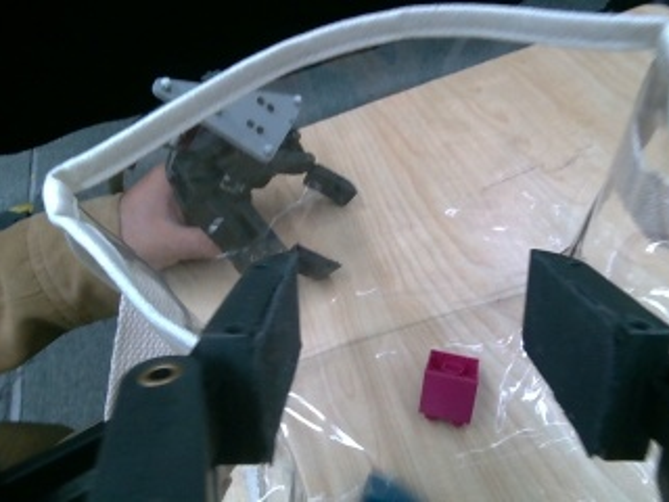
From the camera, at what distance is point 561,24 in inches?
5.53

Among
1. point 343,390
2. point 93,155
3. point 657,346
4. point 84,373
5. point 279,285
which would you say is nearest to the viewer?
point 657,346

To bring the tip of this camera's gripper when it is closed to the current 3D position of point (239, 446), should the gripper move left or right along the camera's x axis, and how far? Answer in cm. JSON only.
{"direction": "left", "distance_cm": 3.4}

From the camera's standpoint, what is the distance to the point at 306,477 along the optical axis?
0.901 ft

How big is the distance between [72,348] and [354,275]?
41.78 inches

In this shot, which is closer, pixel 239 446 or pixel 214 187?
pixel 239 446

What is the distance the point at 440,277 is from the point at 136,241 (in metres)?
0.22

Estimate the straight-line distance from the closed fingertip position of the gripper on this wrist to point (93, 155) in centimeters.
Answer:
10.5

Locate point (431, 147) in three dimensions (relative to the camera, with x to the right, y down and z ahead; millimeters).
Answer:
(89, -95, 410)

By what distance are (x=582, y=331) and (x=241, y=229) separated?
0.26 metres

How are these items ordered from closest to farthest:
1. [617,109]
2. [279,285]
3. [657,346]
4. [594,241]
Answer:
[657,346] → [279,285] → [594,241] → [617,109]

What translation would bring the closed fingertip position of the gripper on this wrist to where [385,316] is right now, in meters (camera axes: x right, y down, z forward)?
(0.019, 0.041, 0.213)

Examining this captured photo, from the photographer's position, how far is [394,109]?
446mm

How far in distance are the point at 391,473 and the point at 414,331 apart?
0.09 meters

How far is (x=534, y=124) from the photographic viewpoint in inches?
15.82

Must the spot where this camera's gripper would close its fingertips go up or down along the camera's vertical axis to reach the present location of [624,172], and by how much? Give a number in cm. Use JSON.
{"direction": "up", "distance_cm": 3.6}

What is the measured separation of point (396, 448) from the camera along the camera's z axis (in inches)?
10.79

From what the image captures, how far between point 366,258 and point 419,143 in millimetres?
132

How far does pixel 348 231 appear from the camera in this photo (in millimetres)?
374

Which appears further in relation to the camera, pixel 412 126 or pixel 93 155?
pixel 412 126

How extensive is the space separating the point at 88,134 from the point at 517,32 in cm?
172.8

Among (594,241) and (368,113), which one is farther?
(368,113)

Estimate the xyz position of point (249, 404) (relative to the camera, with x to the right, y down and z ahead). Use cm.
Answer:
(-1.3, 2.4, 7.1)

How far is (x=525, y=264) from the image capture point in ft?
1.07

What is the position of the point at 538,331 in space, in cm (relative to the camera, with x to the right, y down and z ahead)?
(4.4, 1.7, 9.4)

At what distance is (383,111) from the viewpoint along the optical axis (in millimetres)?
447

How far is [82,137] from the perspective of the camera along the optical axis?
1600mm
